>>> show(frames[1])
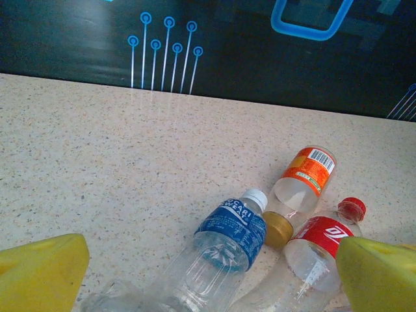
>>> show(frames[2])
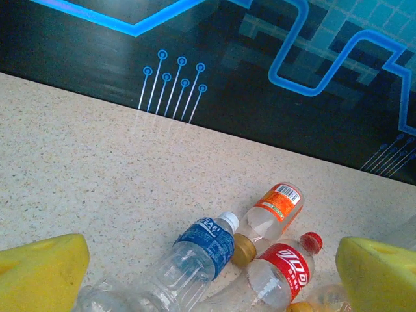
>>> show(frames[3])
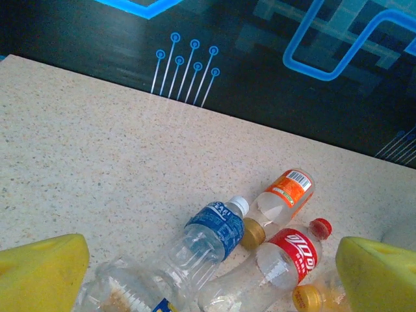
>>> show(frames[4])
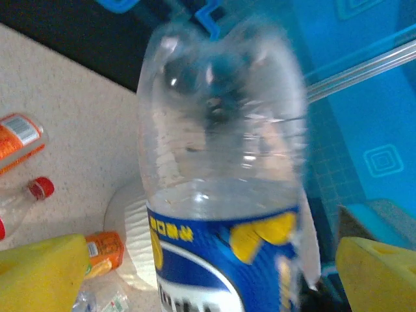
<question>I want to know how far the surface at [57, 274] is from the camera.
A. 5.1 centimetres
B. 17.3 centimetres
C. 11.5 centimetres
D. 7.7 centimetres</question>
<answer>D</answer>
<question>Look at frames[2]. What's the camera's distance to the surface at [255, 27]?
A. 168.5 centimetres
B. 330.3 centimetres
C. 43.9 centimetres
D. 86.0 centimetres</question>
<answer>C</answer>
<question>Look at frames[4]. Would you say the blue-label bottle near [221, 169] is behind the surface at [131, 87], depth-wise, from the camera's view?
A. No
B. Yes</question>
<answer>A</answer>
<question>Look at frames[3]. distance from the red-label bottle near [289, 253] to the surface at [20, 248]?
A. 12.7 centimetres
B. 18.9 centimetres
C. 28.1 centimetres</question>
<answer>C</answer>
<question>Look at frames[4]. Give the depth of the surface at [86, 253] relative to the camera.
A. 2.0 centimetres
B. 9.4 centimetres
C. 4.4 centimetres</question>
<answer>B</answer>
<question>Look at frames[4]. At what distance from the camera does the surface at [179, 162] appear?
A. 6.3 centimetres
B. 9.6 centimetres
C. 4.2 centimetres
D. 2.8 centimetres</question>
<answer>B</answer>
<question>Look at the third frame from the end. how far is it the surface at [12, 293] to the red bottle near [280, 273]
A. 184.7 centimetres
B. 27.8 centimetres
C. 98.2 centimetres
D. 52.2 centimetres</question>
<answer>B</answer>
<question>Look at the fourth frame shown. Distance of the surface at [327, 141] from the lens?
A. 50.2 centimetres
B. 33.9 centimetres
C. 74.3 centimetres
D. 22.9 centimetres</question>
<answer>C</answer>
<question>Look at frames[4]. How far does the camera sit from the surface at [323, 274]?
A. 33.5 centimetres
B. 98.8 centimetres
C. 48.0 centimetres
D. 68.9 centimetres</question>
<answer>D</answer>
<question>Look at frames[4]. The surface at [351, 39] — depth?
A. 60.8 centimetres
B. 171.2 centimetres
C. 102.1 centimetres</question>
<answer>A</answer>
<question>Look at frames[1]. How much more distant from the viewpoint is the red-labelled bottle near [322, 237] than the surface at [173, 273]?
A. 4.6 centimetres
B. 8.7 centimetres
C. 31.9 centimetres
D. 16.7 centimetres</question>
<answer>A</answer>
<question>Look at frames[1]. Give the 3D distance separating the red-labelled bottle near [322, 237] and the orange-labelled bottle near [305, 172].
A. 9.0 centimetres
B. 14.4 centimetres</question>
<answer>A</answer>
